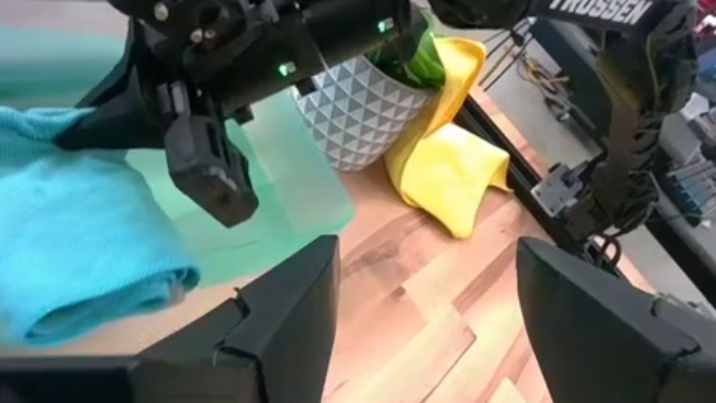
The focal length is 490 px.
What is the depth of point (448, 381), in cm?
42.4
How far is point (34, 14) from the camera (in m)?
1.51
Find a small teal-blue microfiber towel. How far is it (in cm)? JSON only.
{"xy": [79, 262], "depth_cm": 24.8}
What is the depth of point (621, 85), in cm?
45.3
